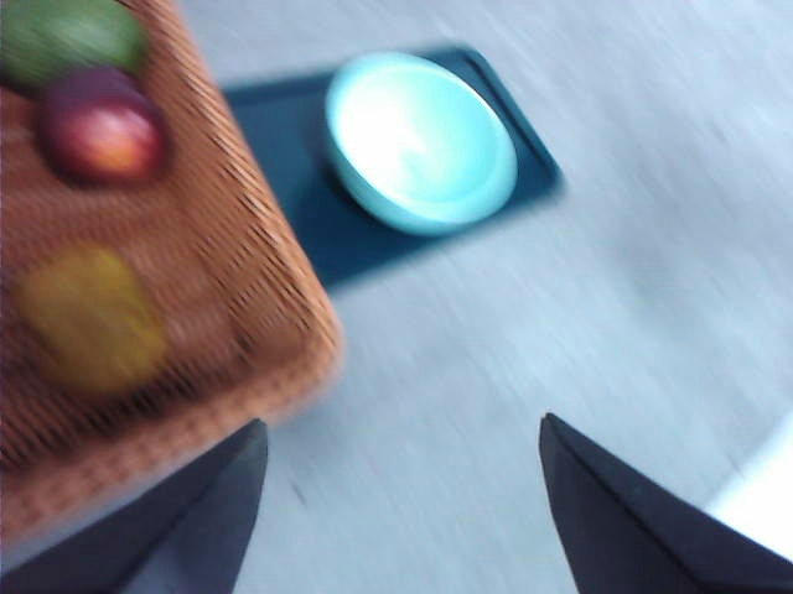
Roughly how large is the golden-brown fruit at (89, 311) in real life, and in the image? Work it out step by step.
Actual size ≈ 6.6 cm
Edge pixels: (64, 254), (125, 390)
Size in the image = √((125 − 64)² + (390 − 254)²) = 149 px
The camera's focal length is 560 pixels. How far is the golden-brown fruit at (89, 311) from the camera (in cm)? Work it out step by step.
Depth = focal length × actual size ÷ size in the image = 560 × 6.6 ÷ 149 = 24.8 cm
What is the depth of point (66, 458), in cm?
25.5
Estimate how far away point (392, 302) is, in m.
0.37
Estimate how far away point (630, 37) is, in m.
0.60
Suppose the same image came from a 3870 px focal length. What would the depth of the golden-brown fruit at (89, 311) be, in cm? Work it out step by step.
Depth = focal length × actual size ÷ size in the image = 3870 × 6.6 ÷ 149 = 171.4 cm
